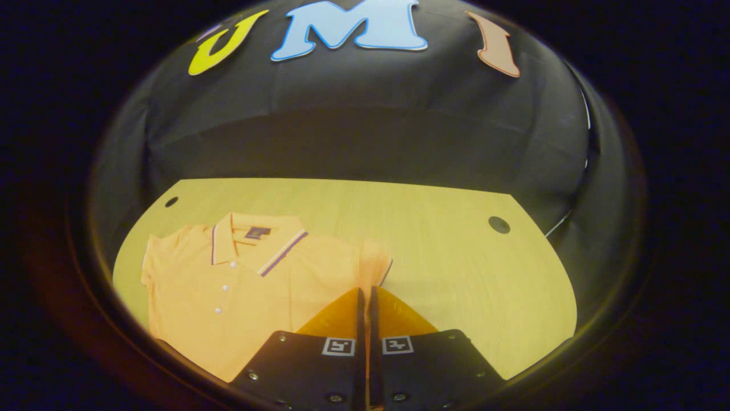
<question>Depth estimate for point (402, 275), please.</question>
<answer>I'd say 22.2 cm.</answer>
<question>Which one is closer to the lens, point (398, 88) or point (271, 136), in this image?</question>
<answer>Point (398, 88) is the nearer one.</answer>
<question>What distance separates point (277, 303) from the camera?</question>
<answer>17.1 cm from the camera.</answer>
